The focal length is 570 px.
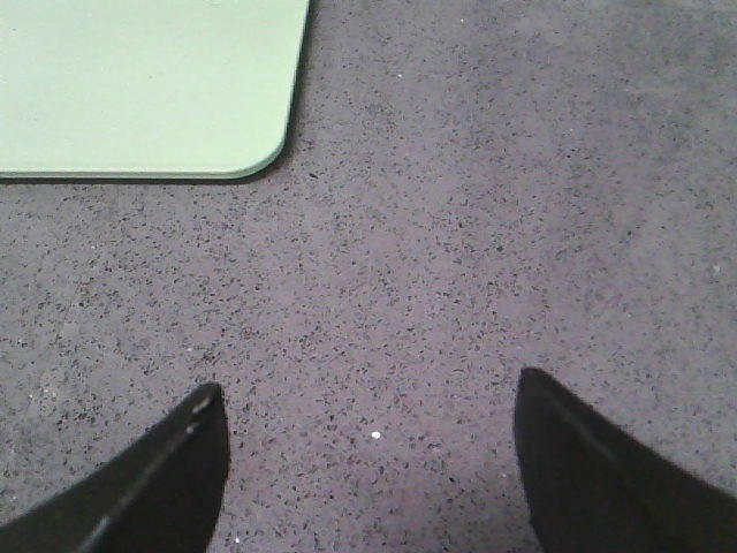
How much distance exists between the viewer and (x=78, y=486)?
0.249 feet

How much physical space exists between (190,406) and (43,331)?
0.24m

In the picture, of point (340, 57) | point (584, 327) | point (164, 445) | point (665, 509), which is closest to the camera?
point (665, 509)

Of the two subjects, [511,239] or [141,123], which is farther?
[141,123]

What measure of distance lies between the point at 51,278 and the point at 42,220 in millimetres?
47

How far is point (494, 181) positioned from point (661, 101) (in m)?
0.14

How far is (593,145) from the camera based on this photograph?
1.187ft

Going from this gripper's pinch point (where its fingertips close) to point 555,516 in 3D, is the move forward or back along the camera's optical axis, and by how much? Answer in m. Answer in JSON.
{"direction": "back", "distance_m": 0.021}

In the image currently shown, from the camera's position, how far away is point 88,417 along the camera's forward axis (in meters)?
0.27

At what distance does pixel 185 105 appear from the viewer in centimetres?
39.9

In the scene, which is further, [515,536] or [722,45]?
[722,45]

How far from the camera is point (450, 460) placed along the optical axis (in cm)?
25.3

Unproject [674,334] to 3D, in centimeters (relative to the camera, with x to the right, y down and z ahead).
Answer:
(15.4, 3.6, 28.4)

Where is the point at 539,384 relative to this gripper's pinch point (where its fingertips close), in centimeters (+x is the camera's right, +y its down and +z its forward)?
(2.9, -0.9, -1.1)

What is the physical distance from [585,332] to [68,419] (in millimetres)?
256

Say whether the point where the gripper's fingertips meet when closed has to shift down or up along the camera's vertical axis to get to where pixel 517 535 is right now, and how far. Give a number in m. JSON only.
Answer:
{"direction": "down", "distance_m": 0.080}

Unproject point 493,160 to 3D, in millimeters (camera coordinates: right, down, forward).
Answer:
(81, -65, 359)

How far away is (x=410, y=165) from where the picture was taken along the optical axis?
14.18 inches

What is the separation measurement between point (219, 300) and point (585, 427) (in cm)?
24.7

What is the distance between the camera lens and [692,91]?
387 millimetres

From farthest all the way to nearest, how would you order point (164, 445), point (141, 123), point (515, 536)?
1. point (141, 123)
2. point (515, 536)
3. point (164, 445)

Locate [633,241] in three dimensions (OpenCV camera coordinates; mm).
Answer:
(150, -12, 318)

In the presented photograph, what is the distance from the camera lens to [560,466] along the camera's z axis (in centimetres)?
9.2

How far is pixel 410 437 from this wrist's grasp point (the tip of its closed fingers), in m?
0.15

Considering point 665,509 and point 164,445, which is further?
point 164,445

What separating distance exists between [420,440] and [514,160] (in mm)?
189

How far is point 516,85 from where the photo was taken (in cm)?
39.9
